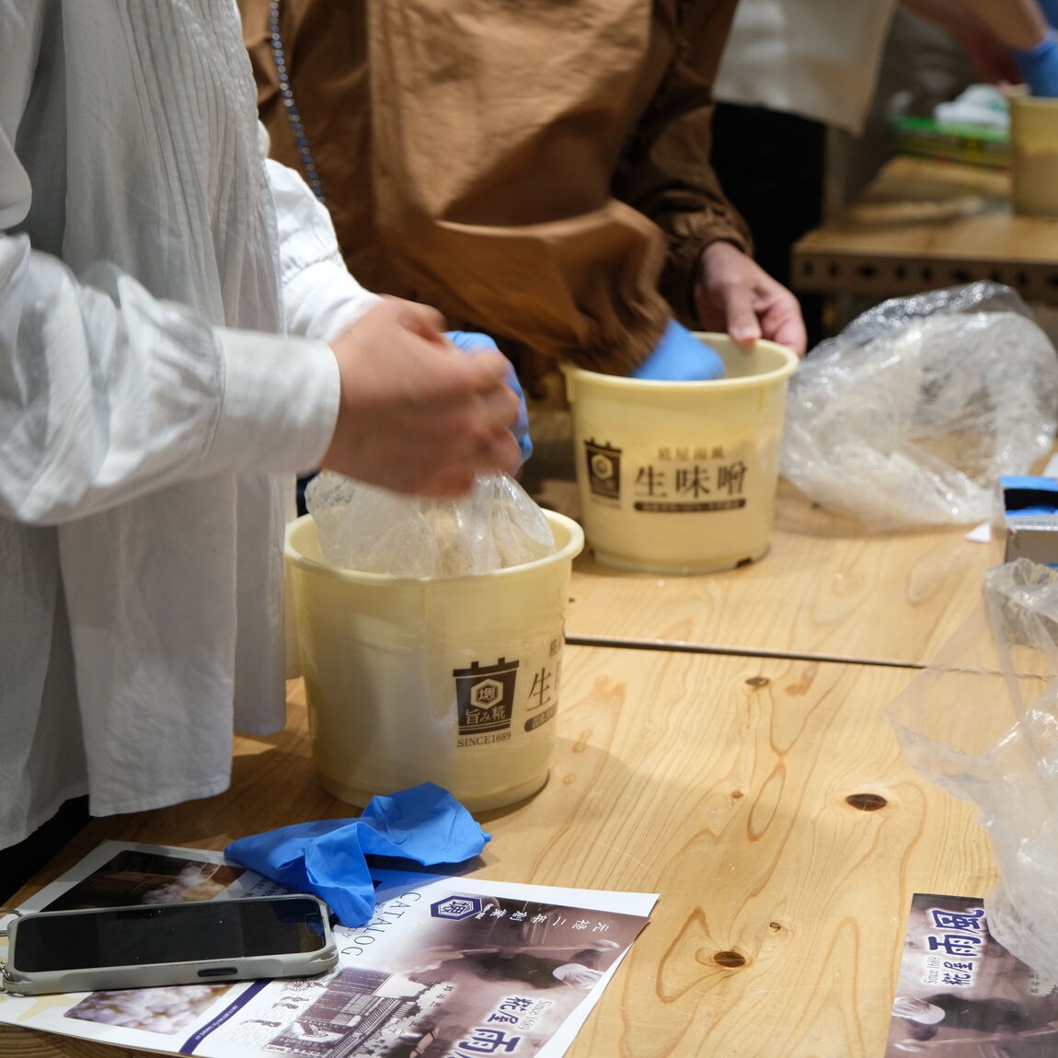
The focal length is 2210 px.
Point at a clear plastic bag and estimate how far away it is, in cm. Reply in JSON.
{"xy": [428, 528], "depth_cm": 138.2}
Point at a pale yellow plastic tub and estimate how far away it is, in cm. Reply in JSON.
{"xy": [431, 672], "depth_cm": 138.9}
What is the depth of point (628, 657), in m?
1.698
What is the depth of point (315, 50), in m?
1.850
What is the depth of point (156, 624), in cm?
133.7
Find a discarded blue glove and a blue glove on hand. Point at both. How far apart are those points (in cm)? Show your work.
Discarded blue glove: at (360, 838), depth ≈ 134.5 cm
Blue glove on hand: at (512, 382), depth ≈ 146.9 cm
Gap in the image plane ≈ 30.0 cm
Depth gap = 146.9 - 134.5 = 12.4 cm
Straight-line distance = √(gap in the image plane² + depth gap²) = √(30.0² + 12.4²) = 32.5 cm
